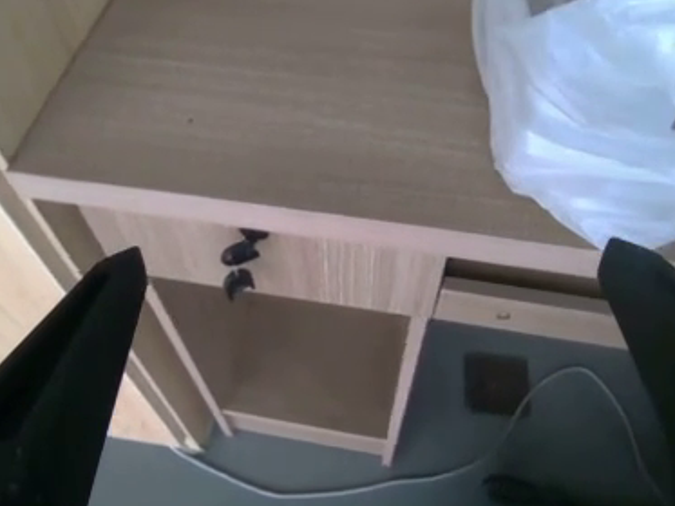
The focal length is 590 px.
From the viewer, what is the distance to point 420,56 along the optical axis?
1.541 feet

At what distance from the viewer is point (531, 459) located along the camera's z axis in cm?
93.7

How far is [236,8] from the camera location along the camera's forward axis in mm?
507

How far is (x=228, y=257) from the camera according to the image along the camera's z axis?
0.415 m

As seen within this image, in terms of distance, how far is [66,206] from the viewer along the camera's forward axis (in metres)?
0.470

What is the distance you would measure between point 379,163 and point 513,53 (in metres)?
0.117

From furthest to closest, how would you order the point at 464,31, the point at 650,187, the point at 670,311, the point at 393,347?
the point at 393,347, the point at 464,31, the point at 650,187, the point at 670,311

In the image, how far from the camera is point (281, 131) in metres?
0.422

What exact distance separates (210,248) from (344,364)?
513mm

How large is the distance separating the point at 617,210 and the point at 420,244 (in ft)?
0.385

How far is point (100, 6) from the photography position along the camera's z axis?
0.499m

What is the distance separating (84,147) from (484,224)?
0.929ft

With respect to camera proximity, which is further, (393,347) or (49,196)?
(393,347)

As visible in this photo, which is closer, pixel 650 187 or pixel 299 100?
pixel 650 187

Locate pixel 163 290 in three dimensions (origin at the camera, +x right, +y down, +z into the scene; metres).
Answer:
(-0.181, 0.039, 0.597)

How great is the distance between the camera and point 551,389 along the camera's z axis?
1.002m

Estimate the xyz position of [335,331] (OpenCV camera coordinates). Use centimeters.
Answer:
(-0.5, 13.1, 95.9)

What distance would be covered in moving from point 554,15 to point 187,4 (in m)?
0.342

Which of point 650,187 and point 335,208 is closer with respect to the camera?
point 650,187

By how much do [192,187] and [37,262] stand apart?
183mm

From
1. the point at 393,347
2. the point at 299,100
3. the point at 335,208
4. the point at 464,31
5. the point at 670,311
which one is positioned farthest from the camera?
the point at 393,347

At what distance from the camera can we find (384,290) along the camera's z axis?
47.3 cm

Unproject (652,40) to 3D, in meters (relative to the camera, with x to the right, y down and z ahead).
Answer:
(0.133, -0.089, 0.256)
